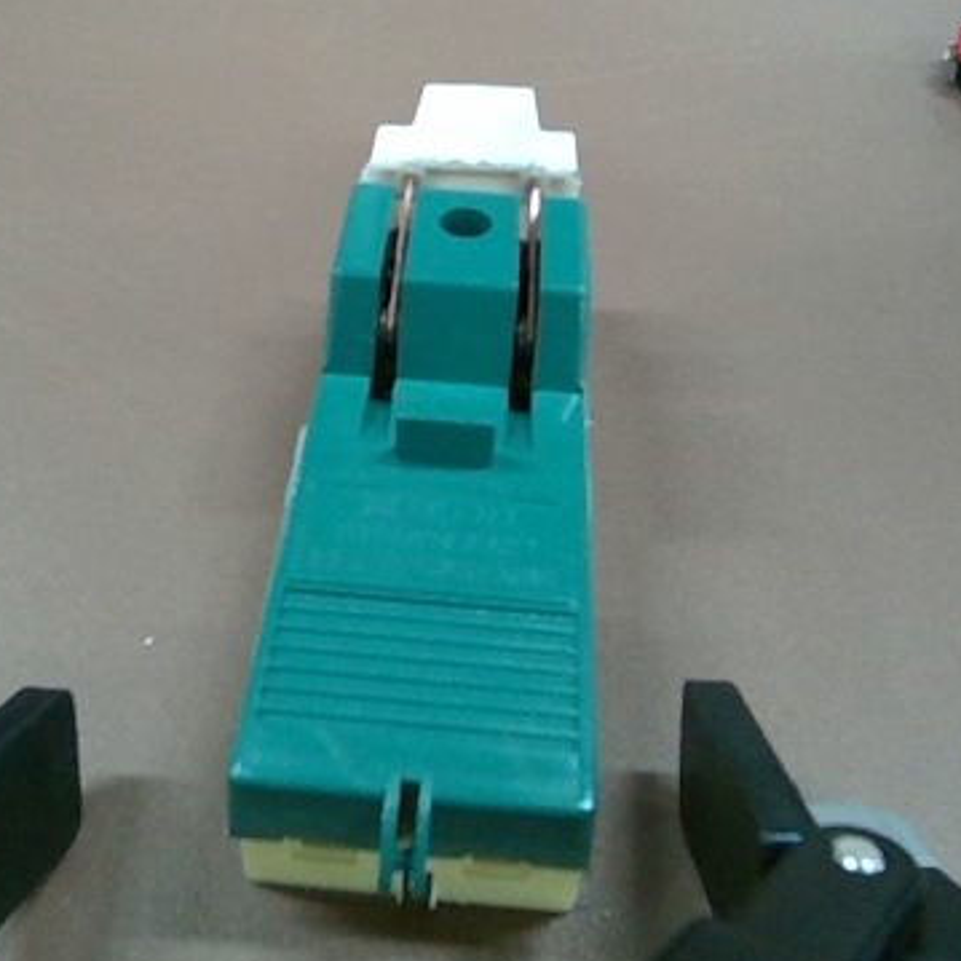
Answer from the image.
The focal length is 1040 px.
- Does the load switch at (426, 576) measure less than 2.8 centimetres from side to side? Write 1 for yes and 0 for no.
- 0
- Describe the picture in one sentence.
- A green knife switch with a white end and two copper-coloured metal blades lies on a greyish-brown surface between two black gripper fingers.
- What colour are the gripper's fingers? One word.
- Black
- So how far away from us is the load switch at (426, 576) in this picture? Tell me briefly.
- About 13.9 centimetres from the camera.
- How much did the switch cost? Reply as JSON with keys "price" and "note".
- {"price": null, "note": "The photo doesn't show what it cost, so I can't tell."}
